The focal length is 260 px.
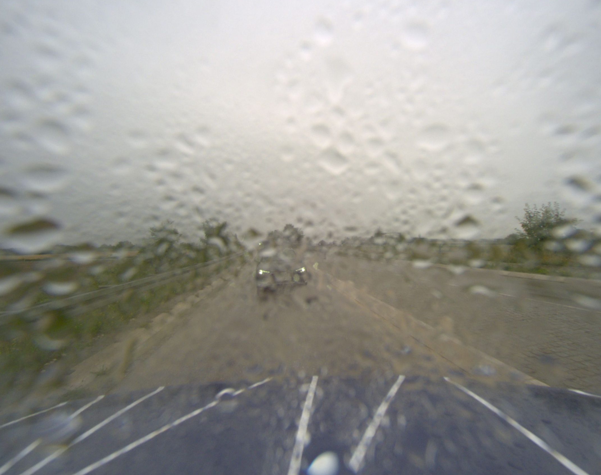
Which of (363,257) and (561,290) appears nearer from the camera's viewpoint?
(561,290)

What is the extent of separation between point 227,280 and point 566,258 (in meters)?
18.8

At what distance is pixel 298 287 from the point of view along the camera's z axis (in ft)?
27.7

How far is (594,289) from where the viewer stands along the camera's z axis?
7.69 m

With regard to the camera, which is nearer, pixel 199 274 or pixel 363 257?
pixel 199 274

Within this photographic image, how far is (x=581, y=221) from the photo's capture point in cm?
1428

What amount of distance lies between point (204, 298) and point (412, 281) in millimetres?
7280

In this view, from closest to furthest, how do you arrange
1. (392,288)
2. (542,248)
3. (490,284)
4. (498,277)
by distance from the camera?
(392,288) < (498,277) < (490,284) < (542,248)

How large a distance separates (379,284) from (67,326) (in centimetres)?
764

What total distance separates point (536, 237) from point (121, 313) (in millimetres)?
21987

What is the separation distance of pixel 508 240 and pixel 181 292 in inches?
747

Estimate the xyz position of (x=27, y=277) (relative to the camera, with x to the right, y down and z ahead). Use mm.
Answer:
(-74565, 11029, 74726)

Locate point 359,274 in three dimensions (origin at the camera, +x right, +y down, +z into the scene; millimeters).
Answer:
(2687, 1697, 11477)

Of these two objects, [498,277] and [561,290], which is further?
[498,277]

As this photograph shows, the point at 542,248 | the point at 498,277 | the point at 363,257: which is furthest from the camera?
the point at 363,257

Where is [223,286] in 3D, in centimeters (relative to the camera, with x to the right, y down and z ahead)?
(-340, 216, 1149)

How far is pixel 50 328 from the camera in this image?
356 cm

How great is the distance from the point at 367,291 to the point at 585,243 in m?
15.8

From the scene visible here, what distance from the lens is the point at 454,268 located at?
13617mm

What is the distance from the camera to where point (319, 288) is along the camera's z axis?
373 inches

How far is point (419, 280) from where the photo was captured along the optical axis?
10.6 meters

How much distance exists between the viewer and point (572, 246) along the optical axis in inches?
549

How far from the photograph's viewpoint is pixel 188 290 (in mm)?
9044
